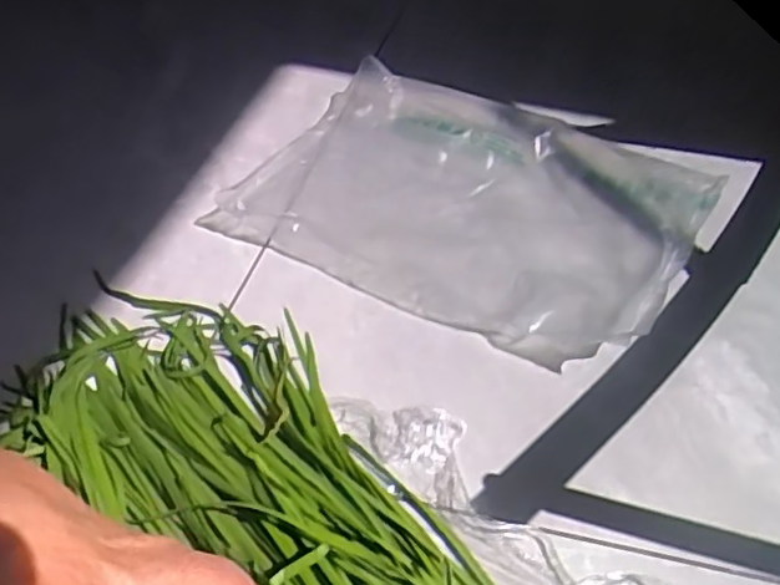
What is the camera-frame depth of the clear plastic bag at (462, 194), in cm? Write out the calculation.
Edges: (277, 150), (663, 305)
Physical span parallel to the image plane: about 33.0 cm
Apparent span = sqrt((663 - 277)^2 + (305 - 150)^2) = 416 px
Focal length: about 740 px
Depth = focal length * physical span / apparent span = 740 * 33.0 / 416 = 58.7 cm
